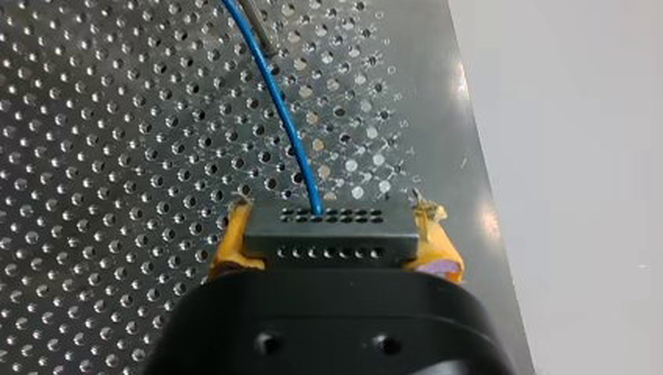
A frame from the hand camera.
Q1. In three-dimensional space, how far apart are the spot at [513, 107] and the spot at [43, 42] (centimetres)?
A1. 35.9 centimetres

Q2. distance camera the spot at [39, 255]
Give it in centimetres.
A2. 35.1 centimetres

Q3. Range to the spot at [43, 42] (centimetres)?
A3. 35.7 centimetres

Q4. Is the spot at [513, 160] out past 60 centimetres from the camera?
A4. No

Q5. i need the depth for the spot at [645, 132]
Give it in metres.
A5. 0.354 metres

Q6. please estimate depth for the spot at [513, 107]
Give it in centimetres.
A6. 35.8 centimetres

